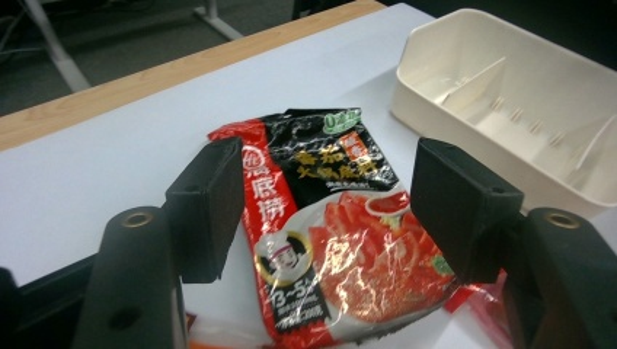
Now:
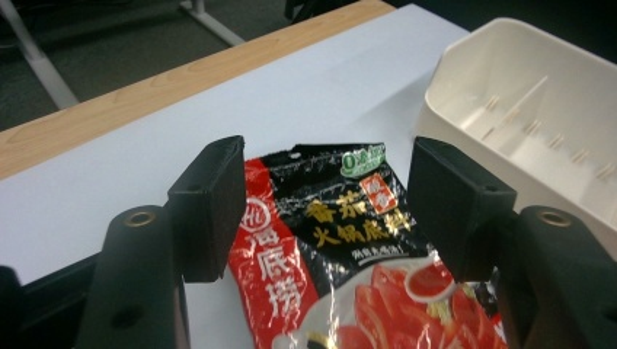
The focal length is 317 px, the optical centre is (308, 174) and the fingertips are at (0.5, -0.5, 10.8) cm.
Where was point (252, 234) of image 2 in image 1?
[249, 170]
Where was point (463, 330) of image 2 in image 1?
[407, 235]
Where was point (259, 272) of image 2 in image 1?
[253, 193]
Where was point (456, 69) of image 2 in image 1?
[424, 50]
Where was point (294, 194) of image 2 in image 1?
[284, 144]
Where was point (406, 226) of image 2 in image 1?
[375, 171]
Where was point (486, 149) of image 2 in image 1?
[456, 119]
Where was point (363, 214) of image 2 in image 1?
[339, 161]
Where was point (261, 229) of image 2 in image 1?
[256, 167]
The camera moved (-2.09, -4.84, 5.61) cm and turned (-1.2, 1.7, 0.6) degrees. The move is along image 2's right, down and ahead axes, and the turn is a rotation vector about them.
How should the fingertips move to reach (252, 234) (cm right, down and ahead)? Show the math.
In image 1: (249, 170)
Lens distortion: small
With the camera's turn undone = (249, 170) rotated by (1.2, -1.7, -0.6) degrees = (239, 164)
Parallax in y = 164 - 234 = -70 px
Pixels from centre = 164 - 174 = -10 px
Depth = (focal length * move down - pixels from centre * move ahead) / parallax = (317 * (-4.84) - (-10) * 5.61) / (-70) = (-1534.28 - (-56.1)) / (-70) = -1478.18 / (-70) = 21.1 cm
Right of the camera = (x - centre x) * depth / focal length = (252 - 308) * 21.1 / 317 = -3.7 cm
Down from the camera = (y - centre y) * depth / focal length = (234 - 174) * 21.1 / 317 = 4.0 cm
Offset = (right, down, depth) - fingertips = (-3.7, 4.0, 21.1) - (0.5, -0.5, 10.8) = (-4.2, 4.5, 10.3) cm
Would the fingertips close on that exact spot? no
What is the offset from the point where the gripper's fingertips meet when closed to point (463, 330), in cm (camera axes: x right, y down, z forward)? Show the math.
In image 1: (407, 235)
Lens distortion: small
With the camera's turn undone = (407, 235) rotated by (1.2, -1.7, -0.6) degrees = (397, 227)
Parallax in y = 227 - 330 = -103 px
Pixels from centre = 227 - 174 = 53 px
Depth = (focal length * move down - pixels from centre * move ahead) / parallax = (317 * (-4.84) - 53 * 5.61) / (-103) = (-1534.28 - 297.33) / (-103) = -1831.61 / (-103) = 17.8 cm
Right of the camera ~ 8.8 cm
Down from the camera ~ 8.9 cm
Offset = (right, down, depth) - fingertips = (8.8, 8.9, 17.8) - (0.5, -0.5, 10.8) = (8.3, 9.4, 7.0) cm
Would the fingertips close on that exact spot? no
